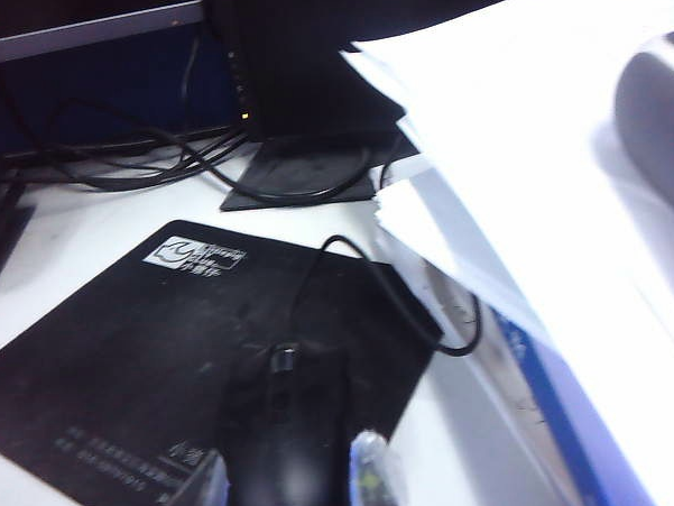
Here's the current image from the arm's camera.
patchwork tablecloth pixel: not in this picture
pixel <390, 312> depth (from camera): 12.3 in
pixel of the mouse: <289, 440>
